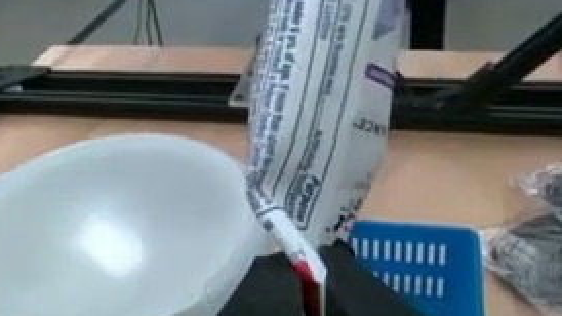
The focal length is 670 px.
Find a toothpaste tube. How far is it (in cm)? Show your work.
Pixel: (325, 64)
Edges: (262, 43), (394, 63)
Size in the image = sqrt((394 - 262)^2 + (63 - 43)^2) = 134 px
Physical size ≈ 2.2 cm
Depth = focal length * physical size / size in the image = 670 * 2.2 / 134 = 11.0 cm
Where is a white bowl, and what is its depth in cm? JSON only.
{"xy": [97, 251], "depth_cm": 19.6}
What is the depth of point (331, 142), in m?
0.108
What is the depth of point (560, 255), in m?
0.453
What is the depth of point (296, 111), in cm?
10.8
